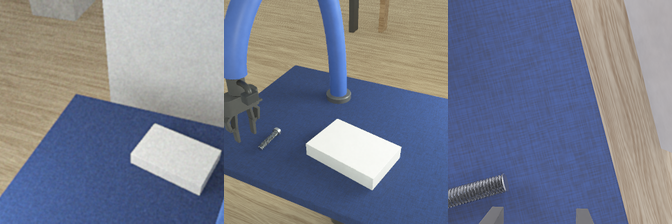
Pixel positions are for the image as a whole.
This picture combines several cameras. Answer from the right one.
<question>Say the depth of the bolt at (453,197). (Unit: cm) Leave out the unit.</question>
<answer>20.0</answer>
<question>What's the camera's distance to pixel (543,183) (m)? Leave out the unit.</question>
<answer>0.221</answer>
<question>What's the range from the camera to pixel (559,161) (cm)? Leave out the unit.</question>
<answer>22.1</answer>
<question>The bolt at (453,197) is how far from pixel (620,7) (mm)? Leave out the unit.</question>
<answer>910</answer>
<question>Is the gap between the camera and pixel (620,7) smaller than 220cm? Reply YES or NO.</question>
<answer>YES</answer>
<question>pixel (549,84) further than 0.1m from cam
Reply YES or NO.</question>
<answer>YES</answer>
